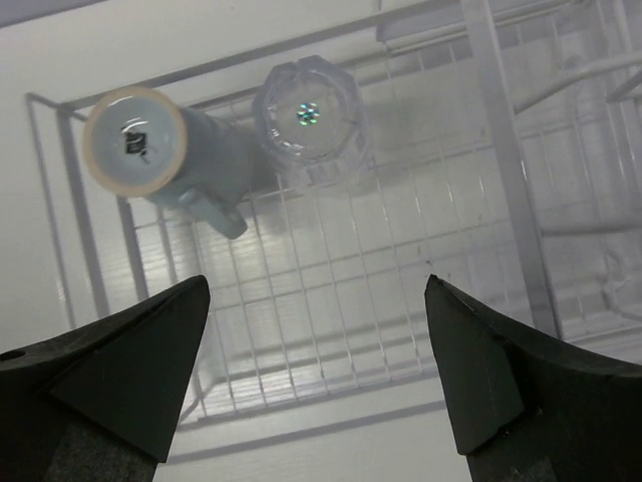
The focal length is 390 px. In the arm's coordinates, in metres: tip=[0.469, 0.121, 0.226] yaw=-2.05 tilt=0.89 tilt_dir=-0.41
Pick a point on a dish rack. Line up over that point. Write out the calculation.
Dish rack: pixel (538, 100)
Where the gripper would land: (346, 262)
Gap right in the image ~ 0.172 m
Gap up in the image ~ 0.144 m
Image right, in the arm's axes = (cos(yaw), sin(yaw)) = (cos(-2.05), sin(-2.05)) = (-0.461, -0.887)
Image up, in the arm's axes = (-sin(yaw), cos(yaw)) = (0.887, -0.461)
Move = gap right * image right + gap up * image up = 0.172 * (-0.461, -0.887) + 0.144 * (0.887, -0.461) = (0.048, -0.219) m
Goal = tip + move = (0.469, 0.121) + (0.048, -0.219) = (0.517, -0.098) m
Length of the move = sqrt(0.048**2 + (-0.219)**2) = 0.224 m
Lined up to begin with (within 0.02 m)? 0.224 >= 0.02, so no
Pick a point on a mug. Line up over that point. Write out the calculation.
Mug: pixel (150, 148)
Where the gripper would land: (346, 262)
Gap right in the image ~ -0.110 m
Gap up in the image ~ 0.076 m
Image right, in the arm's axes = (cos(yaw), sin(yaw)) = (cos(-2.05), sin(-2.05)) = (-0.461, -0.887)
Image up, in the arm's axes = (-sin(yaw), cos(yaw)) = (0.887, -0.461)
Move = gap right * image right + gap up * image up = -0.110 * (-0.461, -0.887) + 0.076 * (0.887, -0.461) = (0.118, 0.063) m
Goal = tip + move = (0.469, 0.121) + (0.118, 0.063) = (0.587, 0.184) m
Length of the move = sqrt(0.118**2 + 0.063**2) = 0.134 m
Lined up to begin with (within 0.02 m)? 0.134 >= 0.02, so no
